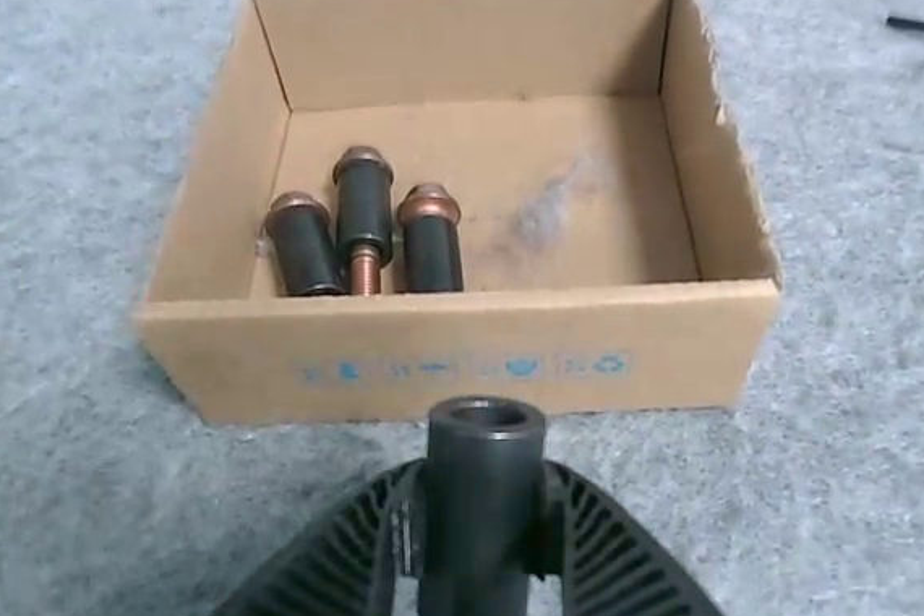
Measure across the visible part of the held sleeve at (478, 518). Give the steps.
True size ≈ 2.2 cm
Edges: (411, 517), (544, 520)
Apparent size = √((544 − 411)² + (520 − 517)²) = 133 px
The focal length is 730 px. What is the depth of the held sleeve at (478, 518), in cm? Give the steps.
Depth = focal length × true size / apparent size = 730 × 2.2 / 133 = 12.1 cm
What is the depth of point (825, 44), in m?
0.313
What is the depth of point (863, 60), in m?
0.306
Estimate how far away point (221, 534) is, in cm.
18.9
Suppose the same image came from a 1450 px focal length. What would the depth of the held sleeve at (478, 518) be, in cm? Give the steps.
Depth = focal length × true size / apparent size = 1450 × 2.2 / 133 = 24.0 cm
